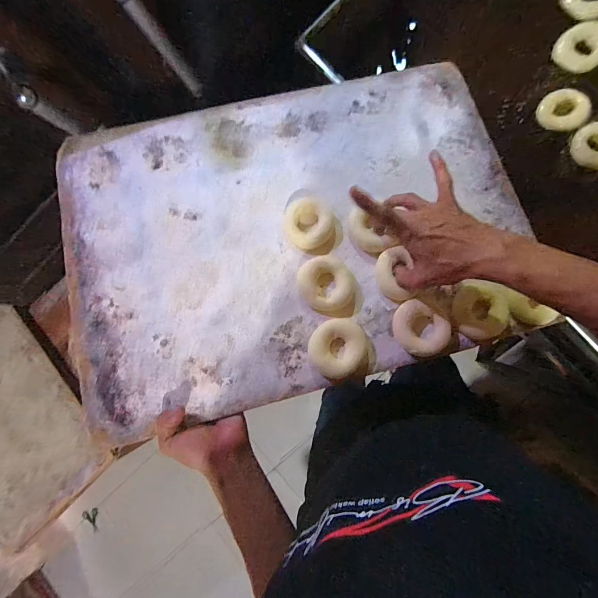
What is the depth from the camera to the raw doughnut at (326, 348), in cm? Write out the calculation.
Edges: (338, 318), (338, 381)
Actual size parallel to the image plane ≈ 7.6 cm
Apparent size = 381 - 318 = 63 px
Focal length ≈ 320 px
Depth = focal length × actual size / apparent size = 320 × 7.6 / 63 = 38.6 cm
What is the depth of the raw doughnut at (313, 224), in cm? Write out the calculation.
Edges: (309, 197), (309, 253)
Actual size parallel to the image plane ≈ 7.5 cm
Apparent size = 253 - 197 = 56 px
Depth = focal length × actual size / apparent size = 320 × 7.5 / 56 = 42.9 cm
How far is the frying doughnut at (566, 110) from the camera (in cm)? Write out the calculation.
Edges: (535, 111), (591, 110)
Actual size parallel to the image plane ≈ 8.9 cm
Apparent size = √((591 - 535)² + (111 - 110)²) = 56 px
Depth = focal length × actual size / apparent size = 320 × 8.9 / 56 = 50.9 cm
